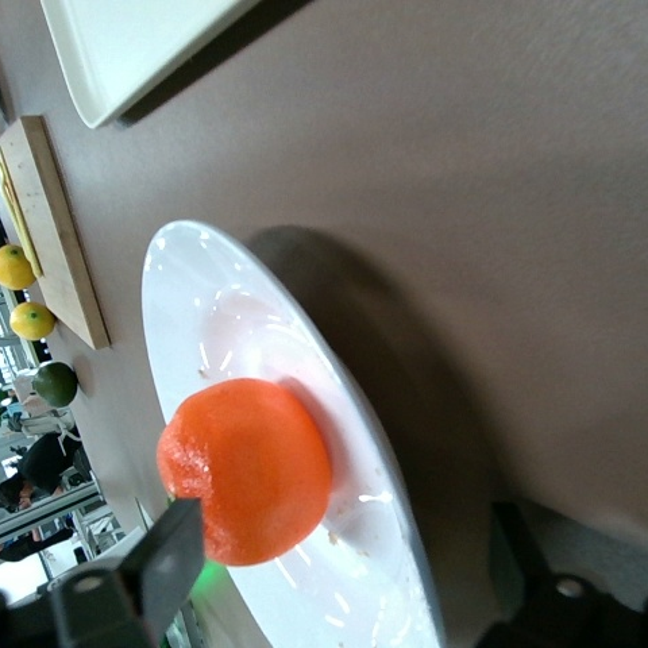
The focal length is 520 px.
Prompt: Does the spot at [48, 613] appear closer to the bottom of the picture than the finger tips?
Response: yes

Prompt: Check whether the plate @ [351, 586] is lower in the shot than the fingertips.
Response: yes

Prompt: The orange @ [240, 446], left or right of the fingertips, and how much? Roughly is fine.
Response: left 0.04 meters

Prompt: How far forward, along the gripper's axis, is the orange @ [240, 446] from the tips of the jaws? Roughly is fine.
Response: about 0.02 meters

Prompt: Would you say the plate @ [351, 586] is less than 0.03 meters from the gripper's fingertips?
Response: no

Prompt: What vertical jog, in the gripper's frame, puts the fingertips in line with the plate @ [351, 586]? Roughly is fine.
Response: down 0.05 meters

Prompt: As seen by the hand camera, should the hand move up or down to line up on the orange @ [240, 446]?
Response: up

